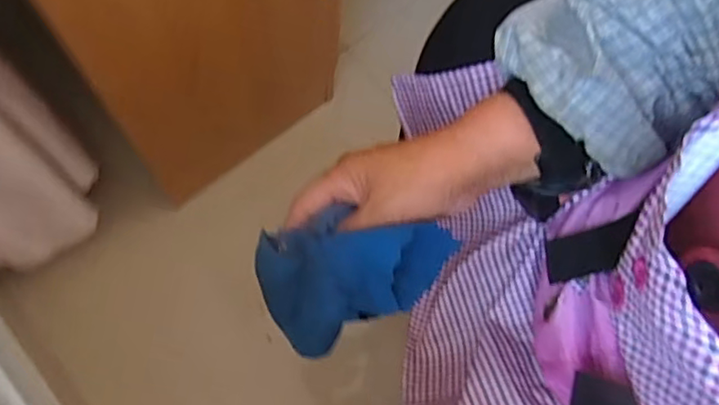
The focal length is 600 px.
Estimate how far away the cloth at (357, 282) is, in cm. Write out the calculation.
Endpoints: (273, 321), (448, 229)
Real span ≈ 13.1 cm
Apparent span = √((448 - 273)² + (321 - 229)²) = 198 px
Depth = focal length × real span / apparent span = 600 × 13.1 / 198 = 39.7 cm
